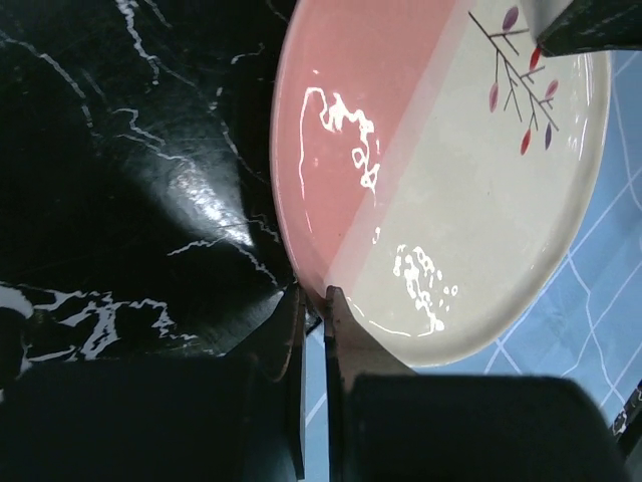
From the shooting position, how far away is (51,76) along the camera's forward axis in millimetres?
109

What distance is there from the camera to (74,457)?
0.096ft

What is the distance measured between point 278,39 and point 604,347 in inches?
13.60

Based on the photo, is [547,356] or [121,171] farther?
[547,356]

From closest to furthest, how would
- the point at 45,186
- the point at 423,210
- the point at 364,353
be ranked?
the point at 364,353 < the point at 45,186 < the point at 423,210

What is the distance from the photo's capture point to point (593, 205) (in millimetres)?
264

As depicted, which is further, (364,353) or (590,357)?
(590,357)

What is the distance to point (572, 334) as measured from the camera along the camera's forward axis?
0.29m

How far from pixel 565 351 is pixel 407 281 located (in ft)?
0.60

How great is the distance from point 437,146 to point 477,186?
0.04 m

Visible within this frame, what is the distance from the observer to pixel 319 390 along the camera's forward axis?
177 mm

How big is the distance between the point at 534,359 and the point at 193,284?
0.24 meters

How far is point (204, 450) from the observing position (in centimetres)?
4.1

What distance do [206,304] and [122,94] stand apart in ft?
0.25

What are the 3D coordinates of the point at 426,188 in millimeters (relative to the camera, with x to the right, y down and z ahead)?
(47, -25, 175)

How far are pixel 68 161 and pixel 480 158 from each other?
17.0cm

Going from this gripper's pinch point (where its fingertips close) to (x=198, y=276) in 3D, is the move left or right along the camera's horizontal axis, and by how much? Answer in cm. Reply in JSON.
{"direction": "left", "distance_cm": 4.3}

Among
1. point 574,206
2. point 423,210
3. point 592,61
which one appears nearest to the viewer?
point 423,210

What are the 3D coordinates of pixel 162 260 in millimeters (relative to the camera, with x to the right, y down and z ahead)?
(-55, 5, 135)

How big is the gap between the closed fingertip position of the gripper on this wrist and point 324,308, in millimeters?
6

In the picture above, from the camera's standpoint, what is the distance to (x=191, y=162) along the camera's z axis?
0.435ft

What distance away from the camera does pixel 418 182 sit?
0.17 meters

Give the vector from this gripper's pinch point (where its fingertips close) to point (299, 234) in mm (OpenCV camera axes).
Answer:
(-7, -23, -4)

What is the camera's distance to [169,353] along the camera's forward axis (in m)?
0.14

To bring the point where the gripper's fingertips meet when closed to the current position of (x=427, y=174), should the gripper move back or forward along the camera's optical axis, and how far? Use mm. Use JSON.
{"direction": "forward", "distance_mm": 25}

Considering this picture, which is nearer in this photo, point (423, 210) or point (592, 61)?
point (423, 210)

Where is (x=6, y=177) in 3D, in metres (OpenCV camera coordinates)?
(-0.089, -0.019, 0.109)
